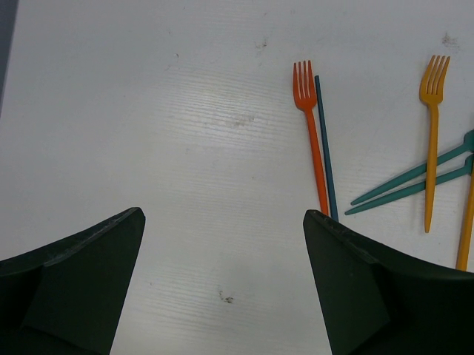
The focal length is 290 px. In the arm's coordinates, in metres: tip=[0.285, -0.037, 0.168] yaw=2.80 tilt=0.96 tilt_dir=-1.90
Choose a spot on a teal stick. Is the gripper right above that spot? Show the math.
Teal stick: at (324, 141)
Spot straight below the gripper: (233, 210)
Offset right in the picture ≈ 0.094 m
Offset up in the picture ≈ 0.070 m
Picture right, in the arm's axes = (cos(yaw), sin(yaw)) = (cos(2.80), sin(2.80)) = (-0.942, 0.335)
Picture up, in the arm's axes = (-sin(yaw), cos(yaw)) = (-0.335, -0.942)
Move = offset right · picture right + offset up · picture up = 0.094 · (-0.942, 0.335) + 0.070 · (-0.335, -0.942) = (-0.112, -0.034) m
New position = tip + move = (0.285, -0.037) + (-0.112, -0.034) = (0.173, -0.071) m
Length of the move = √((-0.112)² + (-0.034)²) = 0.117 m
Lined up (within 0.02 m)? 0.117 ≥ 0.02, so no
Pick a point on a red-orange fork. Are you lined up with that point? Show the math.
Red-orange fork: at (310, 119)
Spot straight below the gripper: (233, 210)
Offset right in the picture ≈ 0.079 m
Offset up in the picture ≈ 0.093 m
Picture right, in the arm's axes = (cos(yaw), sin(yaw)) = (cos(2.80), sin(2.80)) = (-0.942, 0.335)
Picture up, in the arm's axes = (-sin(yaw), cos(yaw)) = (-0.335, -0.942)
Move = offset right · picture right + offset up · picture up = 0.079 · (-0.942, 0.335) + 0.093 · (-0.335, -0.942) = (-0.106, -0.061) m
New position = tip + move = (0.285, -0.037) + (-0.106, -0.061) = (0.179, -0.098) m
Length of the move = √((-0.106)² + (-0.061)²) = 0.122 m
Lined up (within 0.02 m)? 0.122 ≥ 0.02, so no
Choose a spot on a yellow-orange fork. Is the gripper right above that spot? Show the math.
Yellow-orange fork: at (431, 133)
Spot straight below the gripper: (233, 210)
Offset right in the picture ≈ 0.201 m
Offset up in the picture ≈ 0.078 m
Picture right, in the arm's axes = (cos(yaw), sin(yaw)) = (cos(2.80), sin(2.80)) = (-0.942, 0.335)
Picture up, in the arm's axes = (-sin(yaw), cos(yaw)) = (-0.335, -0.942)
Move = offset right · picture right + offset up · picture up = 0.201 · (-0.942, 0.335) + 0.078 · (-0.335, -0.942) = (-0.215, -0.006) m
New position = tip + move = (0.285, -0.037) + (-0.215, -0.006) = (0.070, -0.043) m
Length of the move = √((-0.215)² + (-0.006)²) = 0.215 m
Lined up (within 0.02 m)? 0.215 ≥ 0.02, so no
